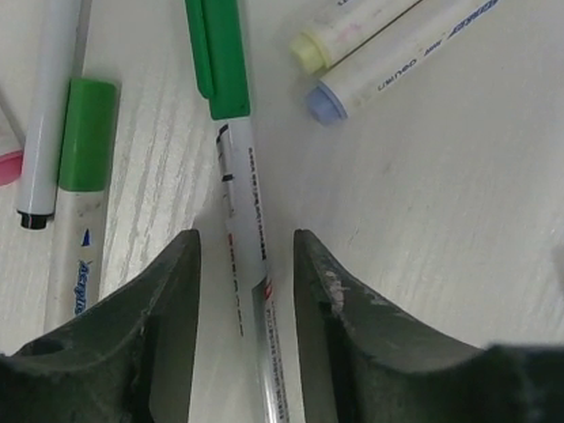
Work out how far the spot at pixel 457,240 is from the camera's viewpoint.
Close to 0.153 m.
depth from camera for the spot at pixel 465,275
Looks like 0.155 m.
Give me the range from the camera to the spot at pixel 522,79.
It's about 0.145 m away.
the depth at the spot at pixel 358,114?
Looks like 0.146 m.
Tell me how far into the scene the spot at pixel 470,108 sits, measured from the camera.
It's 0.146 m away.
